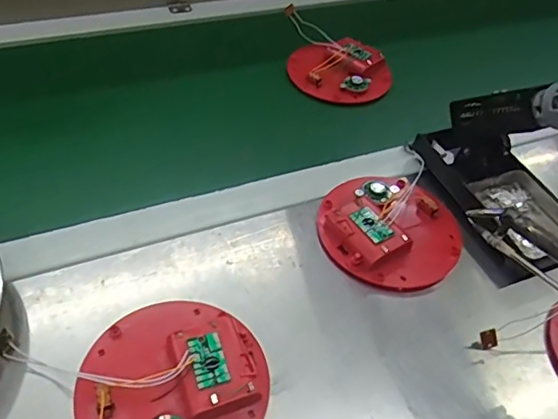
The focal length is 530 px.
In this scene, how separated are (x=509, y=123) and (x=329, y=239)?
0.18 meters

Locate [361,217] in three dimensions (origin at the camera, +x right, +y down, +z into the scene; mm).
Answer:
(70, 6, 440)

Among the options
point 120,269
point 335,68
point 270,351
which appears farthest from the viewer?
point 335,68

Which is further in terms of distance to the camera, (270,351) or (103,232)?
(103,232)

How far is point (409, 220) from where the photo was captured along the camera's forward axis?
18.75 inches

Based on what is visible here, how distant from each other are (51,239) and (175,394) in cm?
17.7

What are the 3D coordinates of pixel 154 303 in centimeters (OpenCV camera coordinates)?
(-9.1, 6.9, 38.7)

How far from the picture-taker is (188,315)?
1.241ft

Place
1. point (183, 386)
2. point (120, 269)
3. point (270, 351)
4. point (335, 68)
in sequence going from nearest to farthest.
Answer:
point (183, 386)
point (270, 351)
point (120, 269)
point (335, 68)

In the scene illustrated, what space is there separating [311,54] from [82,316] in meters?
0.42

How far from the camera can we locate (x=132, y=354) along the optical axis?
35.5 cm

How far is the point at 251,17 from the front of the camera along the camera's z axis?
0.71m

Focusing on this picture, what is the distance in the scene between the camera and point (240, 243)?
43.7 centimetres

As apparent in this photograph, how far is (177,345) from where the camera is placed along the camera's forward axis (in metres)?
0.35

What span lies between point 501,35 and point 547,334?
109.6 centimetres

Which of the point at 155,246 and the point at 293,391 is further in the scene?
the point at 155,246

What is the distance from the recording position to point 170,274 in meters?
0.41

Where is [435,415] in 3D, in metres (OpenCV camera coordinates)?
(0.105, 0.138, 0.352)

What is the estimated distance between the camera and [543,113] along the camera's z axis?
0.41 m

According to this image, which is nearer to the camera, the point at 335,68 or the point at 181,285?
the point at 181,285

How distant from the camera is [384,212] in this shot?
0.45 m

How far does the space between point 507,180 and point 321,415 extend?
0.30 m

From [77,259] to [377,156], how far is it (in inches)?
11.94
